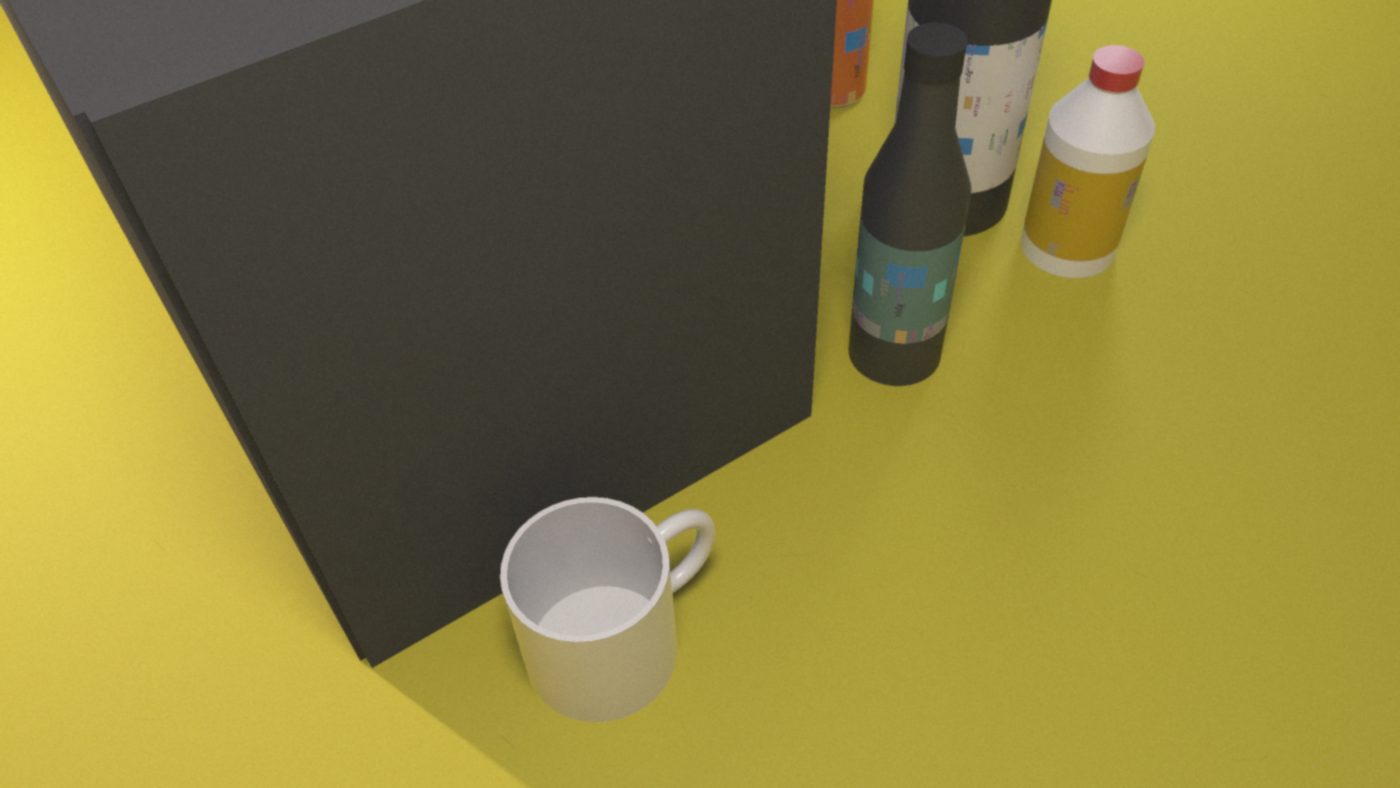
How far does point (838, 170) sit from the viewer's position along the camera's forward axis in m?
0.888

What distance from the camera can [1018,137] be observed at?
0.791 metres

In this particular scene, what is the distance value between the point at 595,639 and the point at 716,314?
177mm

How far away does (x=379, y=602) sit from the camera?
0.597 meters

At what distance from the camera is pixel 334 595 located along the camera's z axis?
57.3cm

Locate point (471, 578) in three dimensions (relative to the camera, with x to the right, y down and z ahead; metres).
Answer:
(-0.122, 0.099, 0.631)

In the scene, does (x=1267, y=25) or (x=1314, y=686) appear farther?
(x=1267, y=25)

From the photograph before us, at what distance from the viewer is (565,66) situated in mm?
453

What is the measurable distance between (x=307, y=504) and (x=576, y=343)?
0.141m

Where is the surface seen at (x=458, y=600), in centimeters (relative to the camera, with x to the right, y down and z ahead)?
(-13.0, 11.2, 63.7)

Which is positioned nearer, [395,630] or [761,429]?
[395,630]

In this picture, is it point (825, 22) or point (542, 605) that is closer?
point (825, 22)

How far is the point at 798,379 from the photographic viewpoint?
0.697 metres

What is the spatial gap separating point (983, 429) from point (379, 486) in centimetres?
36.8

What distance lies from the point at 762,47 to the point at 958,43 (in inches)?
5.20

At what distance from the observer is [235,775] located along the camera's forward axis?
0.594 meters

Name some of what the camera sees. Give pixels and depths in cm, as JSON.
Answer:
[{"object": "mug", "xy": [596, 592], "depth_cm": 65.1}]

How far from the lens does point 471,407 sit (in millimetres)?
545
